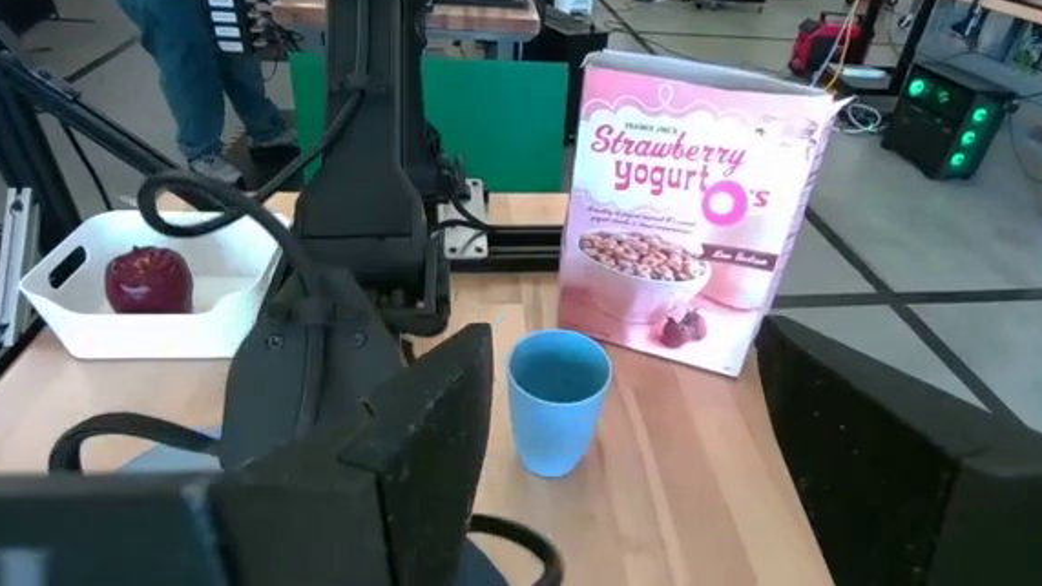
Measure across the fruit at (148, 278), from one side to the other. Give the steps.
True size ≈ 6.2 cm
Edges: (148, 247), (148, 313)
Size in the image = 313 - 247 = 66 px
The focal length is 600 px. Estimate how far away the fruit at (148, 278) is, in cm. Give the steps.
Depth = focal length * true size / size in the image = 600 * 6.2 / 66 = 56.4 cm
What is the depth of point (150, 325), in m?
0.523
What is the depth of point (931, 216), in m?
2.869
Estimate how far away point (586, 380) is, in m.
0.474
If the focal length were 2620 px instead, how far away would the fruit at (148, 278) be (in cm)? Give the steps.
Depth = focal length * true size / size in the image = 2620 * 6.2 / 66 = 246.1 cm
